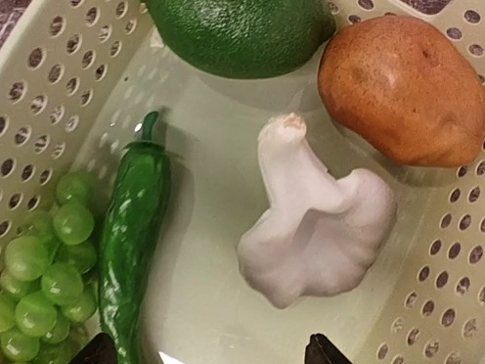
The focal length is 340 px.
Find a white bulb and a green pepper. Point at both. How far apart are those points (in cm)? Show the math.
White bulb: at (317, 231), depth ≈ 14.0 cm
Green pepper: at (132, 250), depth ≈ 14.2 cm
Gap in the image plane ≈ 8.1 cm
Depth gap = 14.2 - 14.0 = 0.2 cm
Total distance = √(gap in the image plane² + depth gap²) = √(8.1² + 0.2²) = 8.1 cm
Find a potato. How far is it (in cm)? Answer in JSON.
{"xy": [405, 89], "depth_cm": 11.6}
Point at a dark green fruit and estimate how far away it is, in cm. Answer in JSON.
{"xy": [239, 10], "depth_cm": 12.0}
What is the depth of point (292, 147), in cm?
12.6
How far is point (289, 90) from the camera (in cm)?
17.1
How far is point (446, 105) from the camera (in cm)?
11.2
